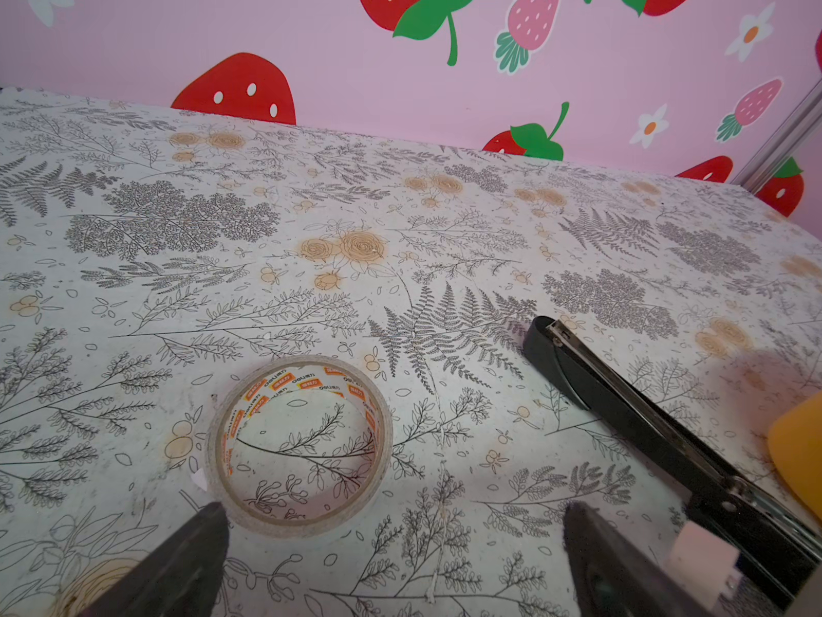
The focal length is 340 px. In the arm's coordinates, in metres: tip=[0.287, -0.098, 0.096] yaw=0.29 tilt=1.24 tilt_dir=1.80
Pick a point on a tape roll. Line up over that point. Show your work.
Tape roll: at (291, 485)
Going straight down, the gripper lands at: (363, 588)
Error right in the image ≈ -0.041 m
Error up in the image ≈ 0.040 m
Image right, in the arm's axes = (cos(yaw), sin(yaw)) = (cos(0.29), sin(0.29)) = (0.958, 0.286)
Image up, in the arm's axes = (-sin(yaw), cos(yaw)) = (-0.286, 0.958)
Move = error right × image right + error up × image up = -0.041 × (0.958, 0.286) + 0.040 × (-0.286, 0.958) = (-0.051, 0.027) m
Target = tip + move = (0.287, -0.098) + (-0.051, 0.027) = (0.236, -0.071) m
Distance to move = √((-0.051)² + 0.027²) = 0.058 m
Lined up before the move (within 0.02 m)? 0.058 ≥ 0.02, so no
